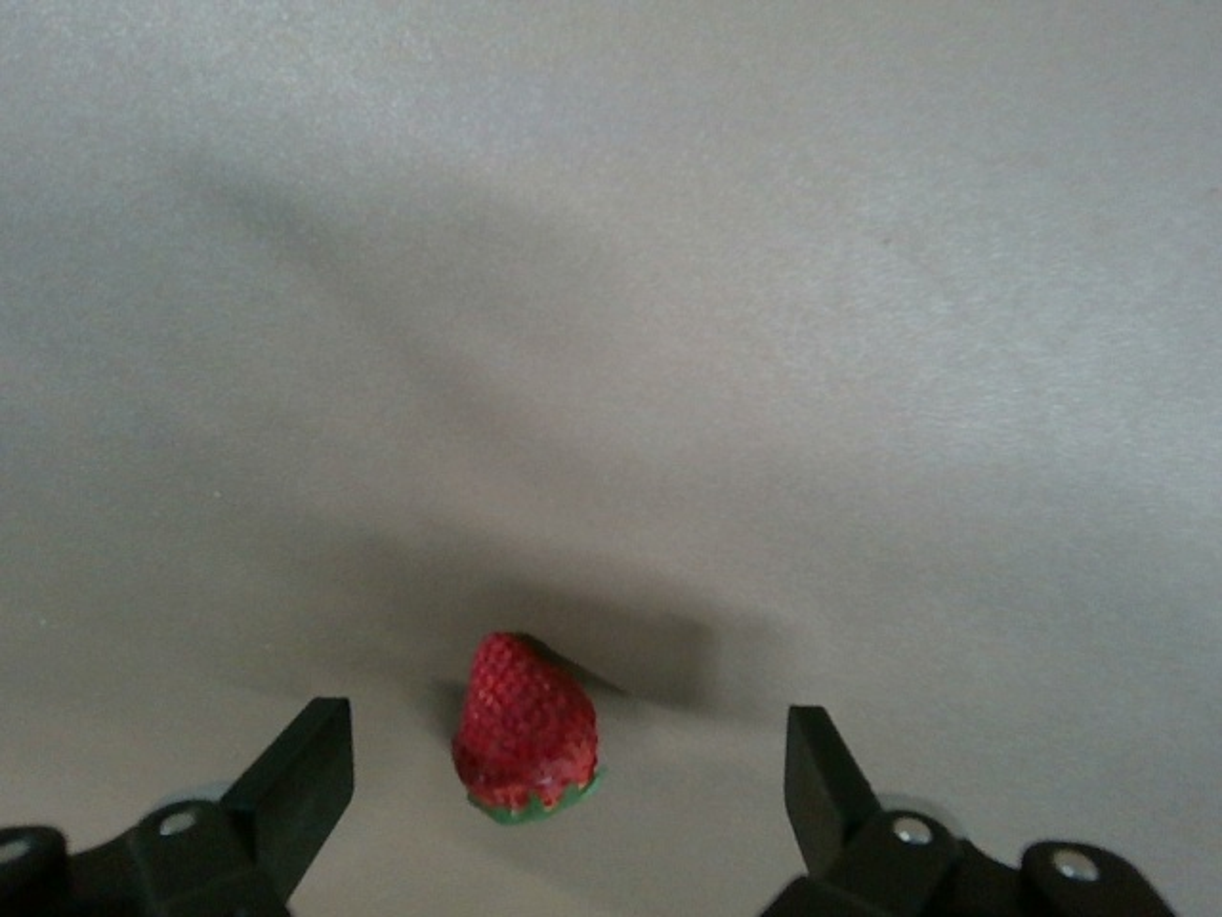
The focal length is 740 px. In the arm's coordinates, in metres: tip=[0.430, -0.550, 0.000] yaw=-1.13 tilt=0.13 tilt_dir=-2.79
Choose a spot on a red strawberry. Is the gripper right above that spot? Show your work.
Red strawberry: pixel (527, 736)
Going straight down, the gripper lands at: (570, 746)
Gap right in the image ≈ -0.008 m
Gap up in the image ≈ 0.011 m
Image right, in the arm's axes = (cos(yaw), sin(yaw)) = (cos(-1.13), sin(-1.13)) = (0.427, -0.904)
Image up, in the arm's axes = (-sin(yaw), cos(yaw)) = (0.904, 0.427)
Move = gap right · image right + gap up · image up = -0.008 · (0.427, -0.904) + 0.011 · (0.904, 0.427) = (0.007, 0.012) m
Goal = tip + move = (0.430, -0.550) + (0.007, 0.012) = (0.437, -0.538) m
Distance to move = √(0.007² + 0.012²) = 0.014 m
Lined up (within 0.02 m)? 0.014 < 0.02, so yes
